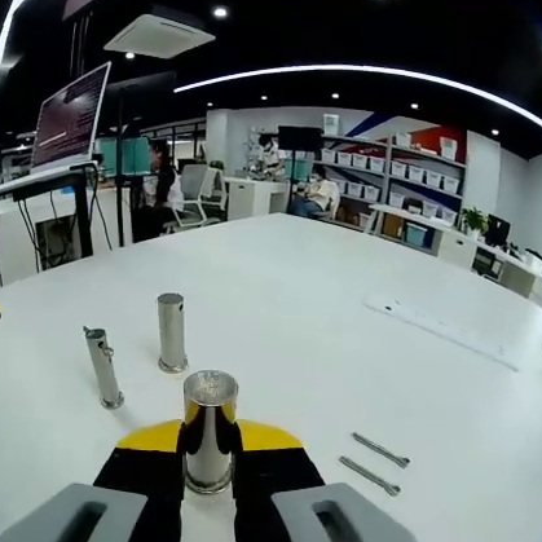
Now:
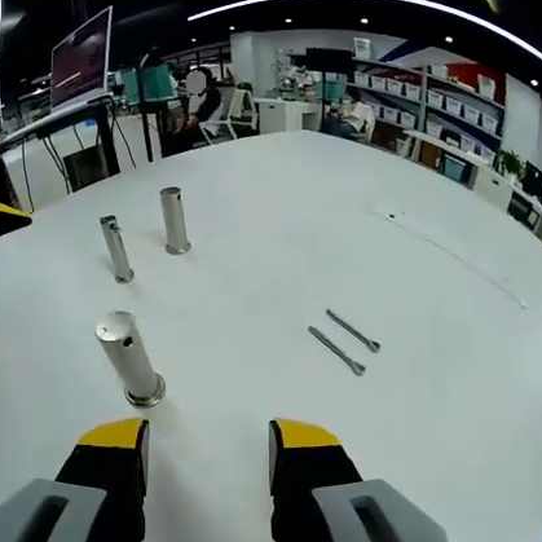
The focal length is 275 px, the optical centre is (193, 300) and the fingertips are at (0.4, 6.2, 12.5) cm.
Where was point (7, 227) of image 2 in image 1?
out of view
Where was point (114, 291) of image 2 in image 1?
[100, 418]
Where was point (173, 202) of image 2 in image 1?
[174, 313]
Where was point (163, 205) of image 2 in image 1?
[160, 314]
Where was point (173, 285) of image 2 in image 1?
[171, 412]
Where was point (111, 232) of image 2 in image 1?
[100, 351]
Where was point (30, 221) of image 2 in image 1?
out of view
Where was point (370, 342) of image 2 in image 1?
[400, 459]
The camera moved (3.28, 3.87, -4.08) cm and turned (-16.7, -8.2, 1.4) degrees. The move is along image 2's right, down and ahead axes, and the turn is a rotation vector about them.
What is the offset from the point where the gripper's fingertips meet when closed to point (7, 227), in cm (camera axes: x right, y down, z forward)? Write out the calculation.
Same point in image 1: out of view, so can't triangulate
Depth ~ 18.2 cm
Right of the camera ~ -15.4 cm
Down from the camera ~ -6.1 cm
From the fingertips = (right, down, depth) - fingertips = (-15.4, -6.1, 18.2) - (0.4, 6.2, 12.5) = (-15.8, -12.3, 5.7) cm
Between the fingers? no
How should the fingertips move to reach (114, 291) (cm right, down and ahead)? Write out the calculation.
Same point in image 1: (100, 418)
Lens distortion: too large to triangulate
Depth ~ 23.9 cm
Right of the camera ~ -7.1 cm
Down from the camera ~ -0.8 cm
From the fingertips = (right, down, depth) - fingertips = (-7.1, -0.8, 23.9) - (0.4, 6.2, 12.5) = (-7.5, -7.0, 11.4) cm
Between the fingers? no
